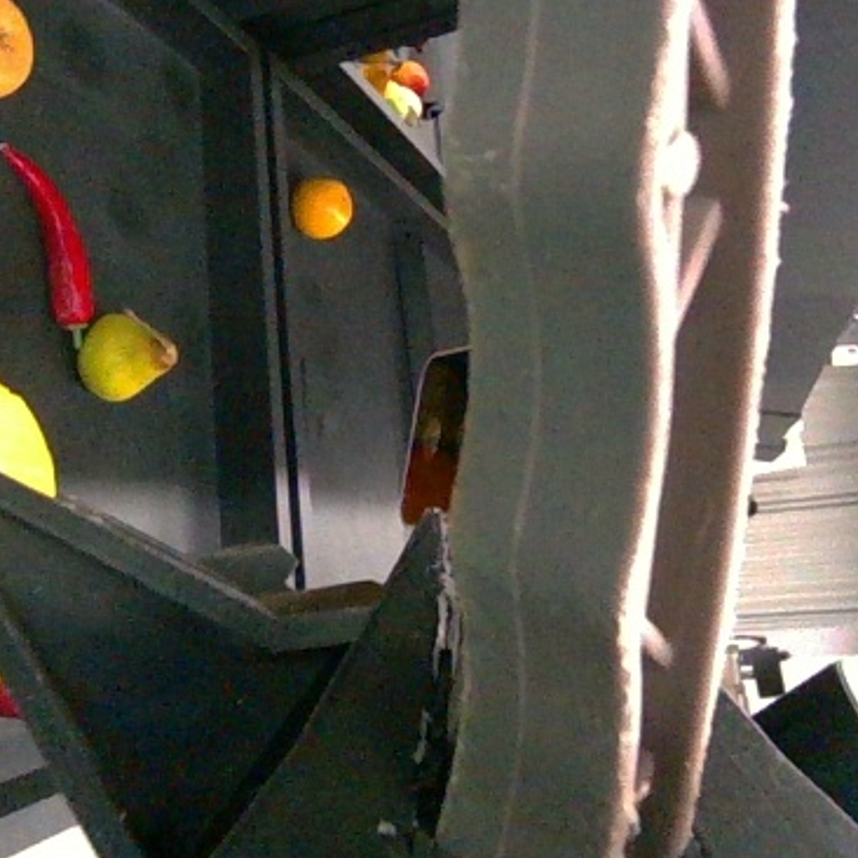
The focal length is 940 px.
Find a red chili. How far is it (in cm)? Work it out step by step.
Position in the image: (69, 273)
Opposite edges: (28, 158), (83, 325)
Apparent span = sqrt((83 - 28)**2 + (325 - 158)**2) = 176 px
Real span ~ 13.6 cm
Depth = focal length * real span / apparent span = 940 * 13.6 / 176 = 72.6 cm
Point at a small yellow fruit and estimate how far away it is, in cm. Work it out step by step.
Position in the image: (125, 355)
Opposite edges: (89, 389), (148, 329)
Apparent span = sqrt((148 - 89)**2 + (389 - 329)**2) = 84 px
Real span ~ 6.7 cm
Depth = focal length * real span / apparent span = 940 * 6.7 / 84 = 75.0 cm
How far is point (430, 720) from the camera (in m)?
0.069
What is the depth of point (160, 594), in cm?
11.4
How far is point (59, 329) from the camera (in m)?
0.745
